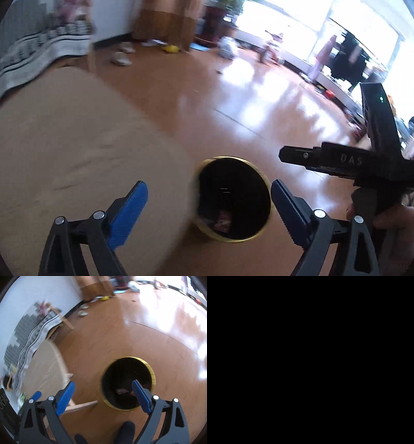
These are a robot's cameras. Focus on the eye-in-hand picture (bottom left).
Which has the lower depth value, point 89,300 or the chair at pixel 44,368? the chair at pixel 44,368
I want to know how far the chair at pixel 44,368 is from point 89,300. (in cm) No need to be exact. 200 centimetres
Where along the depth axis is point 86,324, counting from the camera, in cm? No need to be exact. 108 centimetres
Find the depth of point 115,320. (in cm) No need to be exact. 89 centimetres
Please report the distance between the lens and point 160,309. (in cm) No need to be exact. 71 centimetres
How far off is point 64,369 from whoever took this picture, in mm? 237 millimetres
